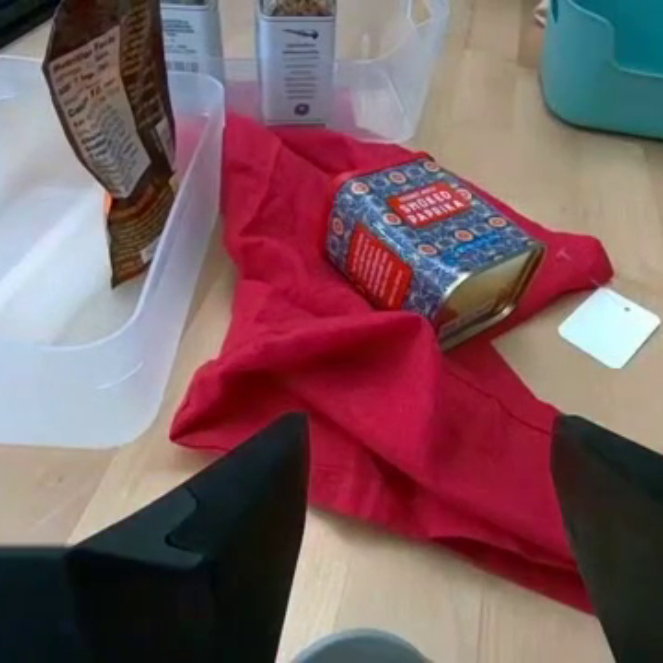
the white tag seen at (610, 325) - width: 0.033 meters.
